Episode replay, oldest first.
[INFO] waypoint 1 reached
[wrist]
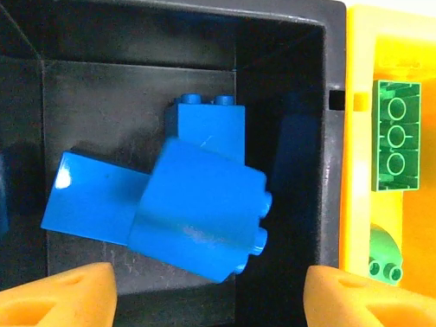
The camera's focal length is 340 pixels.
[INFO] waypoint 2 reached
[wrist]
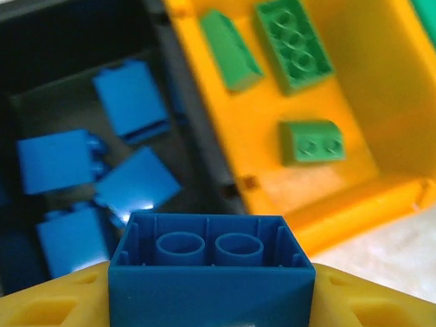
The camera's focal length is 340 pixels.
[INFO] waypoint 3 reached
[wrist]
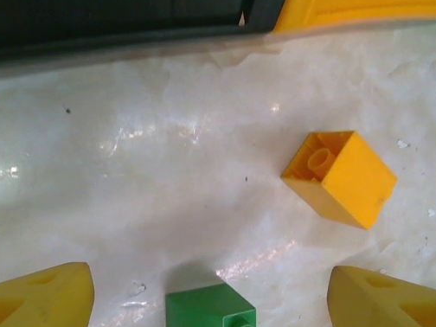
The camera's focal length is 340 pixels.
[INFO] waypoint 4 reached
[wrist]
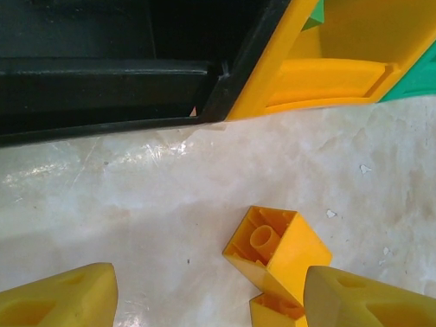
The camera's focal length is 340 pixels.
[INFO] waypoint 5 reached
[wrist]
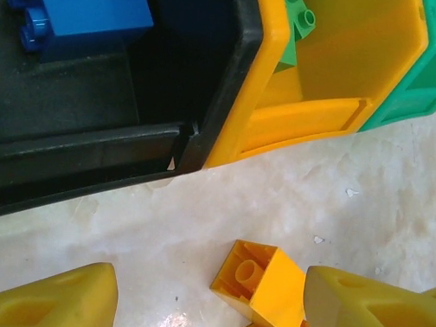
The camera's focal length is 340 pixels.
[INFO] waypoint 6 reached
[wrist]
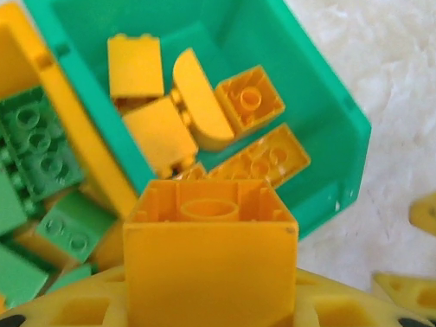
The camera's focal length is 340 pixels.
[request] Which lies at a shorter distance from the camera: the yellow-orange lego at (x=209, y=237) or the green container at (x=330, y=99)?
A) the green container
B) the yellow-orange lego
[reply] B
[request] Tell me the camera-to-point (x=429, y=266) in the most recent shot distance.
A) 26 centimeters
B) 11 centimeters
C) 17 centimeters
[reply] A
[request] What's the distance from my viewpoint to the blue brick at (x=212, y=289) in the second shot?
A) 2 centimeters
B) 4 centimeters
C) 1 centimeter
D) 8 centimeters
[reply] D
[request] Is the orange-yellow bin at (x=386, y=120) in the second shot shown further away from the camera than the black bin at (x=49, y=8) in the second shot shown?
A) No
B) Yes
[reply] B
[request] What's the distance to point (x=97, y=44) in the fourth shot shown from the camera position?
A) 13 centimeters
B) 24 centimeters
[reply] A
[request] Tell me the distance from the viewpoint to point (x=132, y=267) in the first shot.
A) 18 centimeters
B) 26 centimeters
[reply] A
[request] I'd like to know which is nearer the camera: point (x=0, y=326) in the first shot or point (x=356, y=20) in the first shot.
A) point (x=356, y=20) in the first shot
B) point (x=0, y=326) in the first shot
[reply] B
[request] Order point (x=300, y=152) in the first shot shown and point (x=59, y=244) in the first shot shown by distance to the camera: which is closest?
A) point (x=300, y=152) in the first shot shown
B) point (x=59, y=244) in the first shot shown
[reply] A
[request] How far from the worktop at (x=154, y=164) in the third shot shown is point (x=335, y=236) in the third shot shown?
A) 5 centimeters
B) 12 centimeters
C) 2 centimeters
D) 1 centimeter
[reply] B
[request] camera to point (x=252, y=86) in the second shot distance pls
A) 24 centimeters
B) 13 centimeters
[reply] A
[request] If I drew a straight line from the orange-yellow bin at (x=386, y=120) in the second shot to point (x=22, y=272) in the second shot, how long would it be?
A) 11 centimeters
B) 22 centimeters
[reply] B
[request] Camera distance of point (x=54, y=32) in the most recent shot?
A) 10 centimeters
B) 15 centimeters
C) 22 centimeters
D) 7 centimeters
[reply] B
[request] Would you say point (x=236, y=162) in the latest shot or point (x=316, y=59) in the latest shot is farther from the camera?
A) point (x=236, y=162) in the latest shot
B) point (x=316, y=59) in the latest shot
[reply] A
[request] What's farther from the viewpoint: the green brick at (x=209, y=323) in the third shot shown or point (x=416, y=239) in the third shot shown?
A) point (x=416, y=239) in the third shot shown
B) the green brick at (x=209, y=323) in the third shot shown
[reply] A
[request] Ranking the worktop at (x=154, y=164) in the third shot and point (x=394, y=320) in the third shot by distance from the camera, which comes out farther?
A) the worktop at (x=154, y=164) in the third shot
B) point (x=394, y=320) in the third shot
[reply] A
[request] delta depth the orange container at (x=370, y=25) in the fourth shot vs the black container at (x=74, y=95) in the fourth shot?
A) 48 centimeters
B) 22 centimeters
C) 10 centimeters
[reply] C
